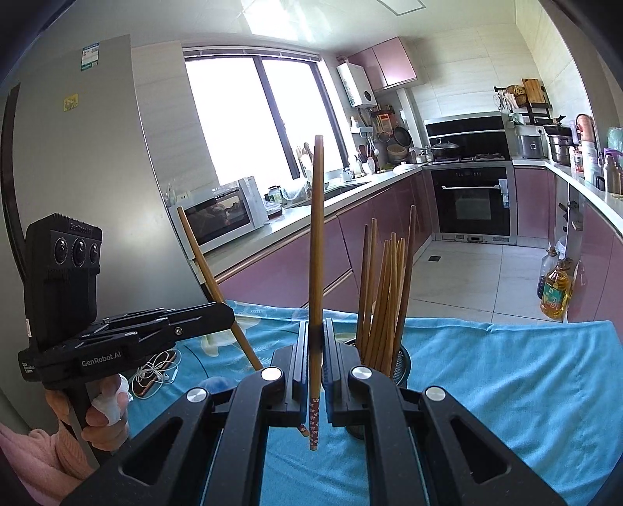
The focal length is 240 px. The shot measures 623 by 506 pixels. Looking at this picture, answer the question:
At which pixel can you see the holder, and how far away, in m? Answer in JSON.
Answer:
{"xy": [400, 360], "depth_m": 0.218}

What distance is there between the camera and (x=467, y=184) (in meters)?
1.748

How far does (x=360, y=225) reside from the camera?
4.464 feet

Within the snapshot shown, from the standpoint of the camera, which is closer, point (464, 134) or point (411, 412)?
point (411, 412)

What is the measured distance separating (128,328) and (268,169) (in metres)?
1.785

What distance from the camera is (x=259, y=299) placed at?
3.039 ft

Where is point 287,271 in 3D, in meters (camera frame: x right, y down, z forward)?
(-0.108, 0.009, 1.014)

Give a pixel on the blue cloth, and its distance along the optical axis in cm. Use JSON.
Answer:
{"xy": [505, 370], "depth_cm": 21.9}

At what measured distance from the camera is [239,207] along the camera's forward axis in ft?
3.271

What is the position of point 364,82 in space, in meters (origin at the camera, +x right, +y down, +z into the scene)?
(0.561, -2.033, 1.968)

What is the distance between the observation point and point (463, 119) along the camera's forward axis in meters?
1.729

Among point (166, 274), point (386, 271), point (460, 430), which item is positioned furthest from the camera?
point (166, 274)

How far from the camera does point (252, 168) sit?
159.1cm

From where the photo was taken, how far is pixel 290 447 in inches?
9.38

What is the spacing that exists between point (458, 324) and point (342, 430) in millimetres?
235

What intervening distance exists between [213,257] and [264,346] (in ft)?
1.844

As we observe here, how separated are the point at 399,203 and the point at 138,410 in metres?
1.896

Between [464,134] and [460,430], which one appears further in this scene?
[464,134]

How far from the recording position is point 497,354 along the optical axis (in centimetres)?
24.8
